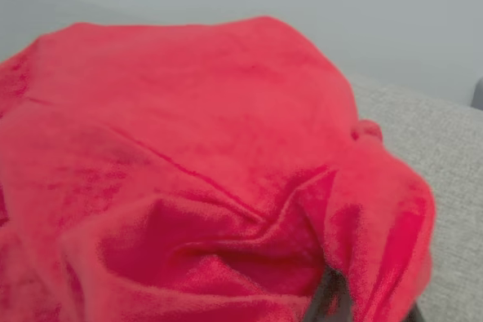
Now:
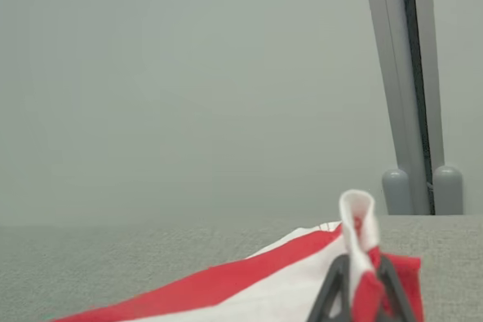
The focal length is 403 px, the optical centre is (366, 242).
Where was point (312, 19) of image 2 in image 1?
out of view
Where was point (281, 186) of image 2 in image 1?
[363, 52]
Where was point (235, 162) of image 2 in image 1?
[323, 7]
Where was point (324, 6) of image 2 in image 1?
out of view
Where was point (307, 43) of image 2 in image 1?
out of view
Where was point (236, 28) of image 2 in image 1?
out of view
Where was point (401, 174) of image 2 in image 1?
out of view
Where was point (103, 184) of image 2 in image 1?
out of view
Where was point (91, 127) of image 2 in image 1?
out of view
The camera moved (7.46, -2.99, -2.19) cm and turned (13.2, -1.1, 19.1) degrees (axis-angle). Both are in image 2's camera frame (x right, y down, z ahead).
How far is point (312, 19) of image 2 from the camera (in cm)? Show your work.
Match in image 1: out of view, so can't triangulate
Depth: about 45.6 cm
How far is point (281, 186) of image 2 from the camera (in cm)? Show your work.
Match in image 1: (363, 52)
Lens distortion: small
Without the rotation = (363, 52) rotated by (-13.2, 1.1, -19.1) degrees = (328, 164)
Parallax in x = 328 - 281 = 47 px
Pixels from centre = 328 - 366 = -38 px
Depth = (focal length * move right - pixels from centre * move ahead) / parallax = (403 * 7.46 - (-38) * (-2.19)) / 47 = (3006.38 - 83.22) / 47 = 2923.16 / 47 = 62.2 cm
